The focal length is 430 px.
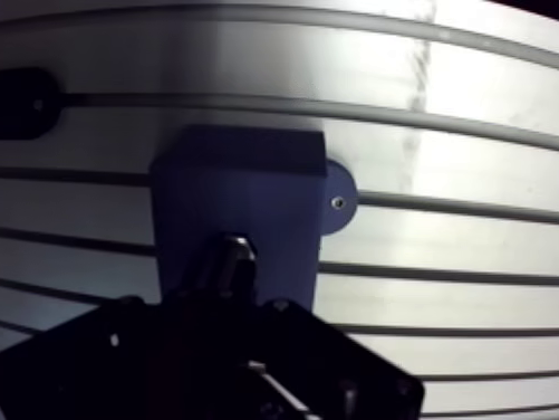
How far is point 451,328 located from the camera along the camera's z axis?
0.944ft

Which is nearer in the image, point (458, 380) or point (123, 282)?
point (123, 282)

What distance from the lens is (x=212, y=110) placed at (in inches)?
9.09

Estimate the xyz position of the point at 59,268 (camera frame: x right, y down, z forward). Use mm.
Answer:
(-166, 43, 289)

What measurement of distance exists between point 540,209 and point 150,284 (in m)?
0.270

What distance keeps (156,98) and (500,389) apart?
35.0 cm

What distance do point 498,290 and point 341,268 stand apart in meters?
0.114

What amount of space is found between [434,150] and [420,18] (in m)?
0.075

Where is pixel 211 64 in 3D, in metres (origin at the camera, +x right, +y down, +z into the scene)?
(-0.037, -0.078, 0.220)

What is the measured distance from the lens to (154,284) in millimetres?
286

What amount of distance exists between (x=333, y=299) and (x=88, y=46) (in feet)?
0.730

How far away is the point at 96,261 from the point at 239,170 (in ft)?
0.554

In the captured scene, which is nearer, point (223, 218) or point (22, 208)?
point (223, 218)

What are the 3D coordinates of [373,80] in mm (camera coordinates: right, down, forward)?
(49, -69, 217)

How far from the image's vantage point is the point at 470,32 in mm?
203

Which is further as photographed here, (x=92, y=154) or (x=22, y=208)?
(x=22, y=208)

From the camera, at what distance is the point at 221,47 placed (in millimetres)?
216

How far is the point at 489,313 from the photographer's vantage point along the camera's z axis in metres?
0.276

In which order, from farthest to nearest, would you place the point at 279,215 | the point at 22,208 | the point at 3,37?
the point at 22,208, the point at 3,37, the point at 279,215

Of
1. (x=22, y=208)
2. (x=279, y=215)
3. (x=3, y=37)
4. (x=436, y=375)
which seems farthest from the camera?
(x=436, y=375)

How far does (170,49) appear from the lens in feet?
0.714

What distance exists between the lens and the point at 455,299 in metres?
0.273

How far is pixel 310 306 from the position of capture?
0.195 metres
